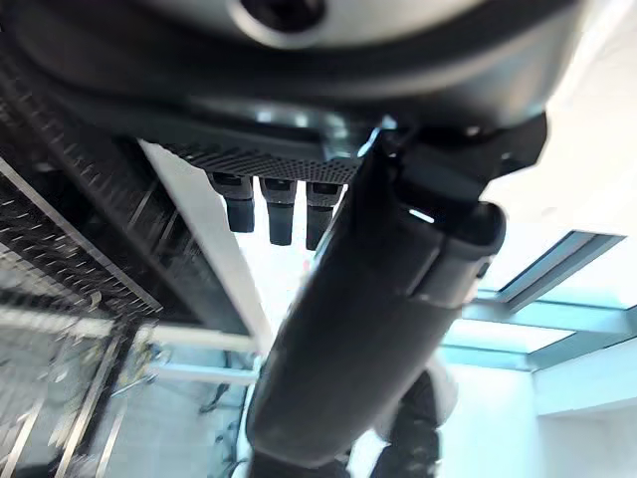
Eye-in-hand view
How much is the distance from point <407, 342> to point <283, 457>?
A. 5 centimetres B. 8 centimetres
A
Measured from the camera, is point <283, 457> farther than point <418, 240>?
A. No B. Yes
B
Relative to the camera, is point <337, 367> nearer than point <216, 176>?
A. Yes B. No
A
